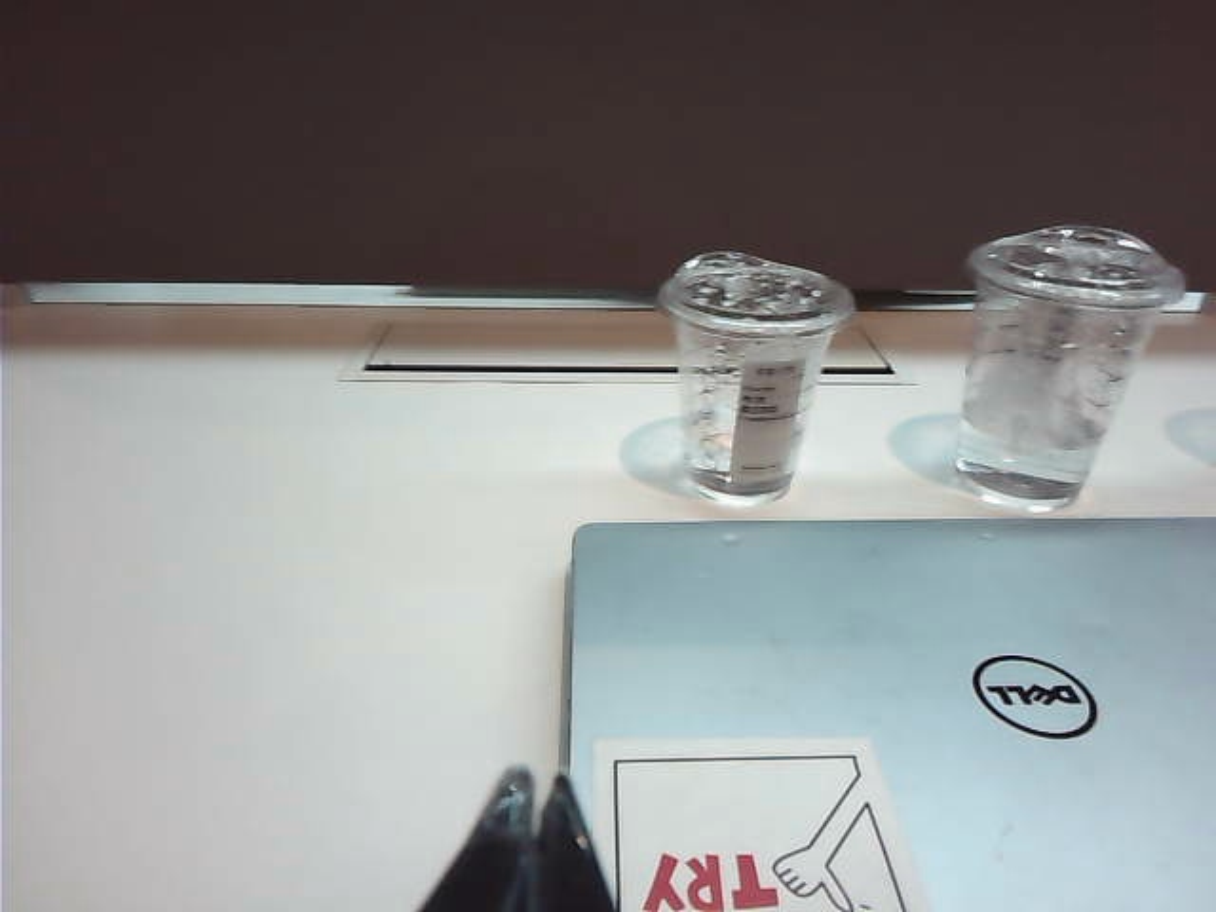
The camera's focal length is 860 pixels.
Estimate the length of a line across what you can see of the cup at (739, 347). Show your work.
Actual span ≈ 12.2 cm
Opposite edges: (692, 480), (770, 262)
Span in pixels = √((770 - 692)² + (480 - 262)²) = 232 px
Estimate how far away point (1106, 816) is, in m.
0.265
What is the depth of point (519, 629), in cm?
36.5
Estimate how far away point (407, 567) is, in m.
0.402
